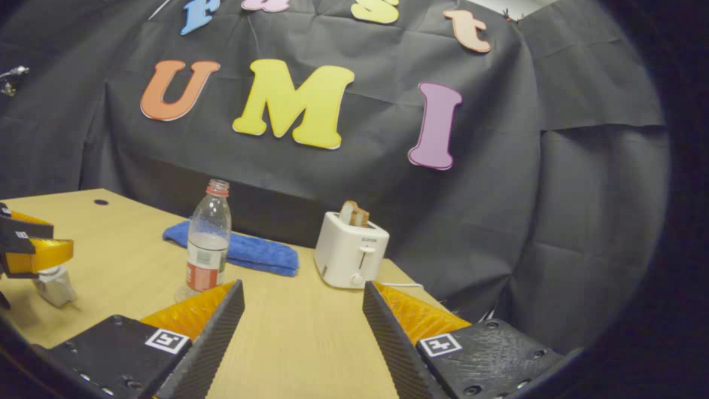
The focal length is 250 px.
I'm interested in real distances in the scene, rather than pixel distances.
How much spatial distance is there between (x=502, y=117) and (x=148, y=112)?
4.317 feet

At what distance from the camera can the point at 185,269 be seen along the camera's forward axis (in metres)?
0.378

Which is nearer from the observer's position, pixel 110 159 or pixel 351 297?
pixel 351 297

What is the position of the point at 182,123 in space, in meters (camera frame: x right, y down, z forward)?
(-0.592, -0.298, 0.641)

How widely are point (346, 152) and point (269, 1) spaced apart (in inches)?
33.23

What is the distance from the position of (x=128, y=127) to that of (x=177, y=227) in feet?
1.930

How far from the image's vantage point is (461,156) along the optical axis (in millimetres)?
709

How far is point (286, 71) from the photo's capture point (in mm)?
673

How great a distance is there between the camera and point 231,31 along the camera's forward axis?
0.645 meters

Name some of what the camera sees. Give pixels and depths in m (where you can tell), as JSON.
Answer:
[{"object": "towel", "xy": [247, 250], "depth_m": 0.531}, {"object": "teapot", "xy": [54, 284]}, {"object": "bottle", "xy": [208, 235], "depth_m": 0.288}]

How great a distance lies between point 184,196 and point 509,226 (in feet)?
3.668

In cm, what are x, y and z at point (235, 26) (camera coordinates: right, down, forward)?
(-44.8, -80.0, 64.2)

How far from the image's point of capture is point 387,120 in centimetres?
70.3

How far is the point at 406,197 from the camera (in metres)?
0.748

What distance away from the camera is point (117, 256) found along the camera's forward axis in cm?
28.4

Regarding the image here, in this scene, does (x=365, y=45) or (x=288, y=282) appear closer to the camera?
(x=288, y=282)

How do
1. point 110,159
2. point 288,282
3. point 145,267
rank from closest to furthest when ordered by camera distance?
point 145,267 → point 288,282 → point 110,159

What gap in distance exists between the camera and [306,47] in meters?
0.671
